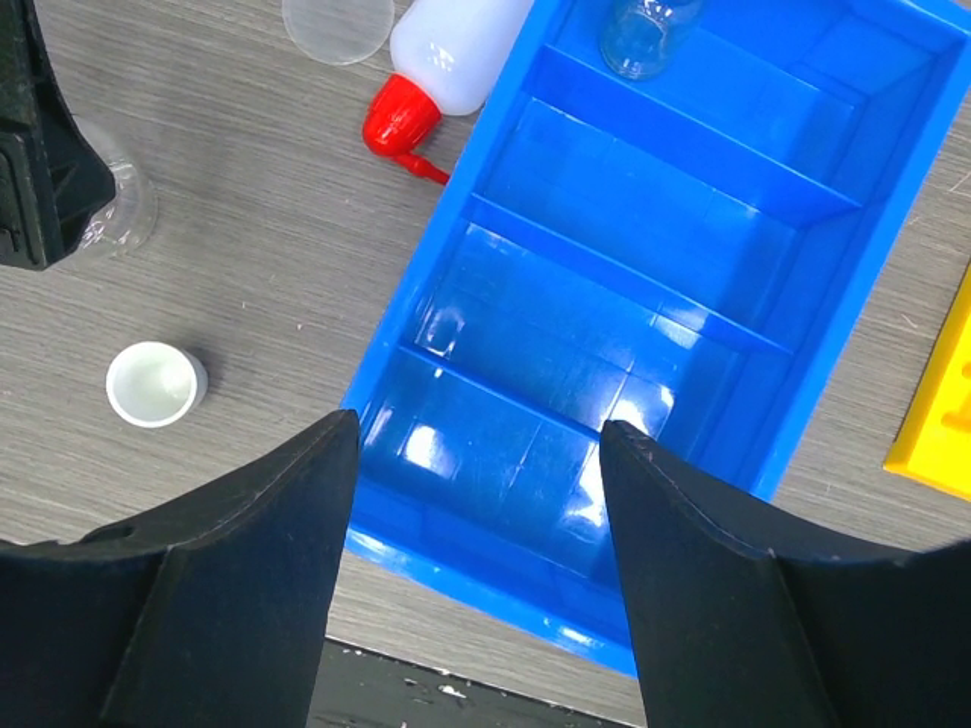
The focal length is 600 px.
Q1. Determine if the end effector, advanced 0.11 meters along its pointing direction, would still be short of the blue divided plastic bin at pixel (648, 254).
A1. yes

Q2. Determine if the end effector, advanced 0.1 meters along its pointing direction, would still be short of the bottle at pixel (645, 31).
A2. yes

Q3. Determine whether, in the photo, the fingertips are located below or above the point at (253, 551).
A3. In the photo, the fingertips are above the point at (253, 551).

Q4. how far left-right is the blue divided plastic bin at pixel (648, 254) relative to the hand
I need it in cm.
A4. Relative to the jaws, the side-to-side position of the blue divided plastic bin at pixel (648, 254) is 9.7 centimeters to the right.

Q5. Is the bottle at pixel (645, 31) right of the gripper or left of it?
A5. To center on the bottle at pixel (645, 31), the arm must translate right.

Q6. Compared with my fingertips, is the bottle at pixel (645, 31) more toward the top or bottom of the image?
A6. The bottle at pixel (645, 31) is nearer the top of the image than the fingertips.

